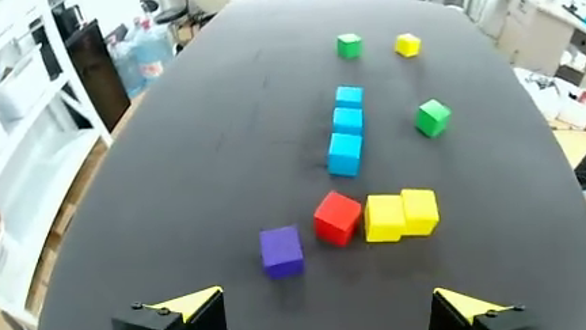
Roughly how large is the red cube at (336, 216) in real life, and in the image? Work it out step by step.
True size ≈ 4.1 cm
Edge pixels: (325, 239), (346, 197)
Size in pixels = √((346 - 325)² + (239 - 197)²) = 47 px
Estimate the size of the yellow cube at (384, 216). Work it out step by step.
True size ≈ 3.9 cm
Edge pixels: (384, 196), (384, 241)
Size in pixels = 241 - 196 = 45 px
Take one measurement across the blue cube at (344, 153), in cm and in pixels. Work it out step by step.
True size ≈ 4.1 cm
Edge pixels: (342, 175), (346, 135)
Size in pixels = √((346 - 342)² + (175 - 135)²) = 40 px
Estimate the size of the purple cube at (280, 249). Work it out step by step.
True size ≈ 3.9 cm
Edge pixels: (277, 229), (286, 276)
Size in pixels = √((286 - 277)² + (276 - 229)²) = 48 px
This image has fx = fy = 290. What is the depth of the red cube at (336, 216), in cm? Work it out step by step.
Distance = focal length · true size / size in pixels = 290 · 4.1 / 47 = 25.3 cm
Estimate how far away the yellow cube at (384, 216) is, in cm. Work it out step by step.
Distance = focal length · true size / size in pixels = 290 · 3.9 / 45 = 25.1 cm
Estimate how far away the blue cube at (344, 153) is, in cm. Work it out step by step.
Distance = focal length · true size / size in pixels = 290 · 4.1 / 40 = 29.7 cm
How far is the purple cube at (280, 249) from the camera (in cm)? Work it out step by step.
Distance = focal length · true size / size in pixels = 290 · 3.9 / 48 = 23.6 cm
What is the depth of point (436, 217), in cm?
23.3
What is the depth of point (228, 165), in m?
0.303
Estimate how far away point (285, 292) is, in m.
0.223
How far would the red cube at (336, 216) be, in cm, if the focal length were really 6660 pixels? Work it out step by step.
Distance = focal length · true size / size in pixels = 6660 · 4.1 / 47 = 581.0 cm
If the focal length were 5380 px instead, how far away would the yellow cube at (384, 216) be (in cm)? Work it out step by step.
Distance = focal length · true size / size in pixels = 5380 · 3.9 / 45 = 466.3 cm
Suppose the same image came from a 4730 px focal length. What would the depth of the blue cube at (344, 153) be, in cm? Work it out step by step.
Distance = focal length · true size / size in pixels = 4730 · 4.1 / 40 = 484.8 cm
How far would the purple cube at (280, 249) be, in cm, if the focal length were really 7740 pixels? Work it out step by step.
Distance = focal length · true size / size in pixels = 7740 · 3.9 / 48 = 628.9 cm
